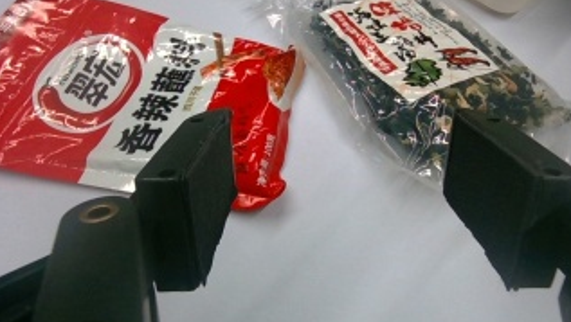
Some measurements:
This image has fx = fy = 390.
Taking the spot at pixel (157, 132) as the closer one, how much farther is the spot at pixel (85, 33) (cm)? 4.3 cm
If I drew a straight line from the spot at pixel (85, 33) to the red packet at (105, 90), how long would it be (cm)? 5.5 cm
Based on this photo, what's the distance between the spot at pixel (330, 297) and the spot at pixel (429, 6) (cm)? 28.5 cm
